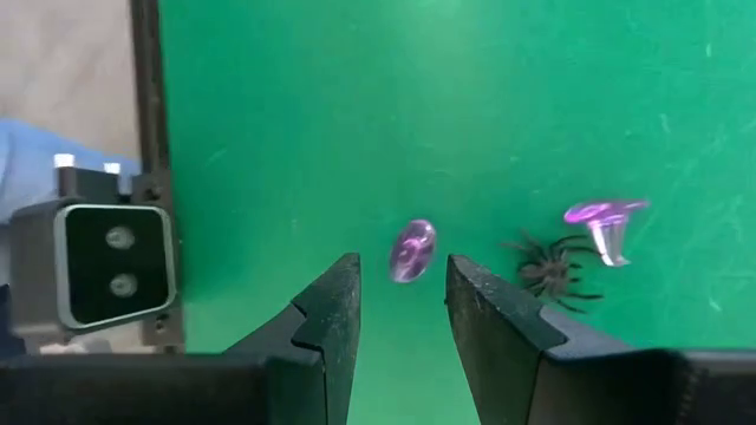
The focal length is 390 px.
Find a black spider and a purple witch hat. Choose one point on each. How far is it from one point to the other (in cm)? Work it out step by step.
Black spider: pixel (549, 270), depth ≈ 12.8 cm
Purple witch hat: pixel (412, 250), depth ≈ 13.7 cm
Gap in the image plane ≈ 4.5 cm
Depth gap = 13.7 − 12.8 = 0.9 cm
Straight-line distance = √(gap in the image plane² + depth gap²) = √(4.5² + 0.9²) = 4.6 cm
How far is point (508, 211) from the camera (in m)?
0.133
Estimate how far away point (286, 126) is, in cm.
15.6
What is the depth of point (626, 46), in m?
0.126
